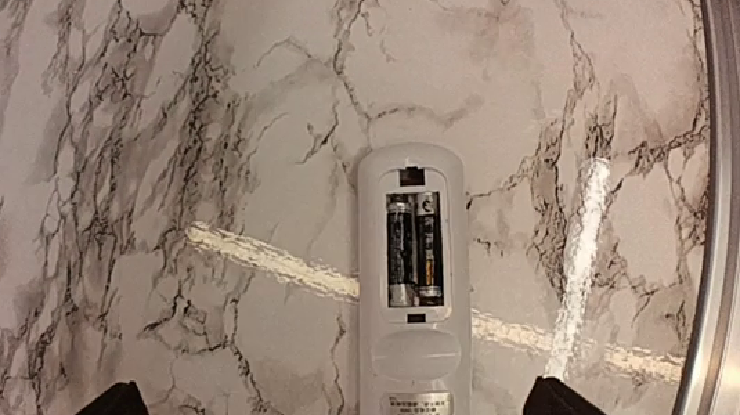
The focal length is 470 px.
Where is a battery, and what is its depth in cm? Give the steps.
Location: (428, 199)
Endpoints: (428, 192), (430, 304)
Span in pixels = √((430 - 428)² + (304 - 192)²) = 112 px
Real span ≈ 4.4 cm
Depth = focal length · real span / span in pixels = 470 · 4.4 / 112 = 18.5 cm
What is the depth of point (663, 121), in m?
0.196
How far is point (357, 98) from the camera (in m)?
0.224
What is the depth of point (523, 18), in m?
0.224
